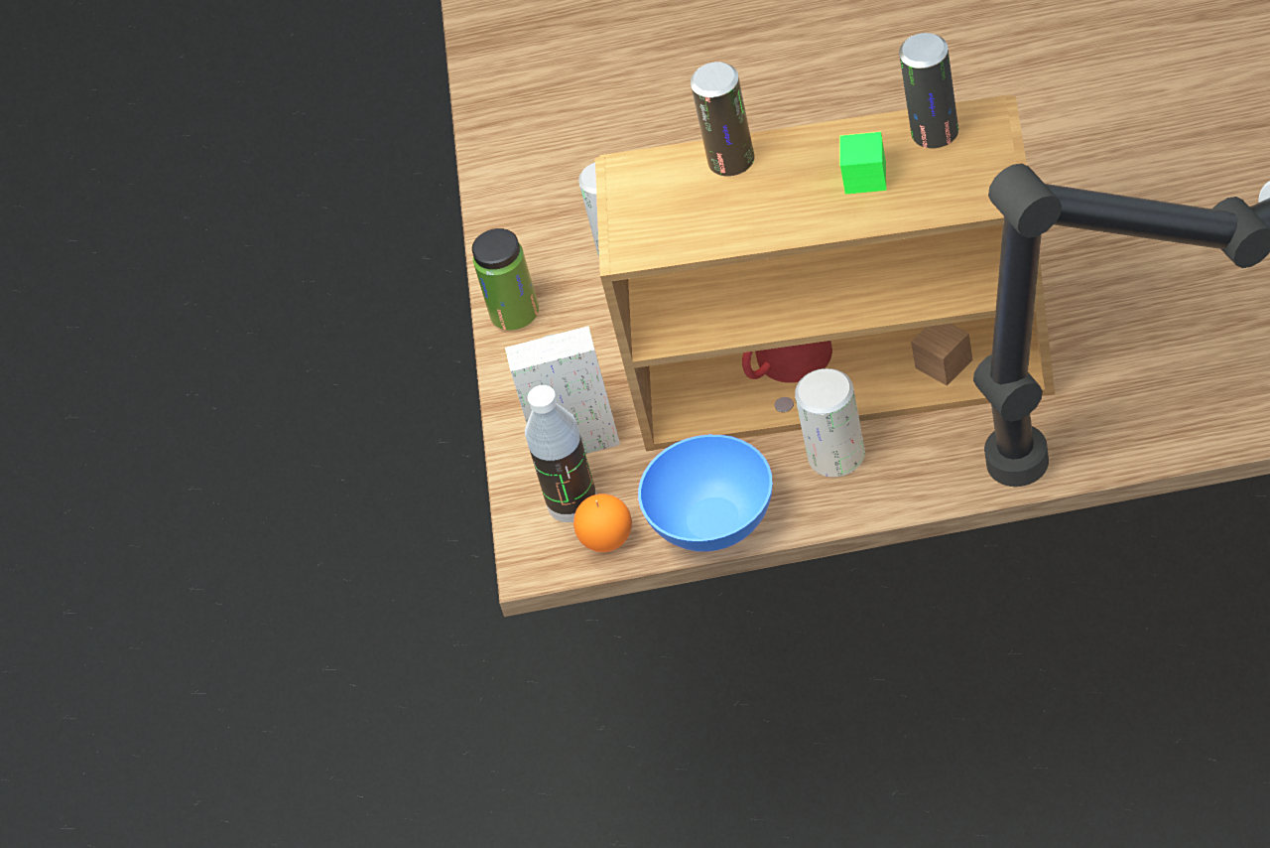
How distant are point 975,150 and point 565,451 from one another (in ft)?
1.859

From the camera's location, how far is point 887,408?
12.671ft

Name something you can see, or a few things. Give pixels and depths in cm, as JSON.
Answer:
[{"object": "can", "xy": [929, 90], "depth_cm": 362.9}, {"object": "bowl", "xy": [705, 492], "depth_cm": 383.5}]

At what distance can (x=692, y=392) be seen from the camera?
3927 millimetres

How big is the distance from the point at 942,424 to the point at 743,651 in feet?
3.049

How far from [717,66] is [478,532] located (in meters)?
1.415

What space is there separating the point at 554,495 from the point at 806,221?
439mm

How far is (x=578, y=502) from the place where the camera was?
3.825m

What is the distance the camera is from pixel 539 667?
4.739 m

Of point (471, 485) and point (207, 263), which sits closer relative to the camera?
point (471, 485)

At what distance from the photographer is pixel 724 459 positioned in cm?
382.7

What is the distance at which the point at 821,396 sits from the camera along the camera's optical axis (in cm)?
374.4

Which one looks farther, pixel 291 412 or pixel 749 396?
pixel 291 412

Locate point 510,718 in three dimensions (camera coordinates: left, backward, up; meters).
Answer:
(0.175, -4.691, -0.413)

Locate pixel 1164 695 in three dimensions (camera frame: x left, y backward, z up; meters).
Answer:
(-0.717, -4.532, -0.368)

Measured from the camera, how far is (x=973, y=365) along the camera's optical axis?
152.80 inches

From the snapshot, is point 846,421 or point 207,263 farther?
point 207,263

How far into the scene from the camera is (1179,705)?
4.518 metres
